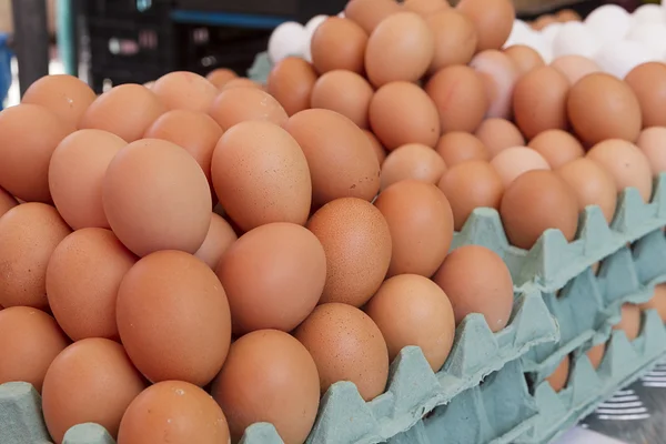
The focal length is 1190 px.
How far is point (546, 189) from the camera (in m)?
0.722
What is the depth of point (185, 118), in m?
0.635
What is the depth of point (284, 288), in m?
0.577
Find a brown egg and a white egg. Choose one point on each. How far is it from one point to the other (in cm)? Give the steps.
Brown egg: pixel (174, 318), depth ≈ 55.0 cm
White egg: pixel (286, 41), depth ≈ 100.5 cm
Difference across the image ≈ 20.0 cm
Depth difference = 100.5 − 55.0 = 45.5 cm
Distance = √(difference across the image² + depth difference²) = √(20.0² + 45.5²) = 49.7 cm
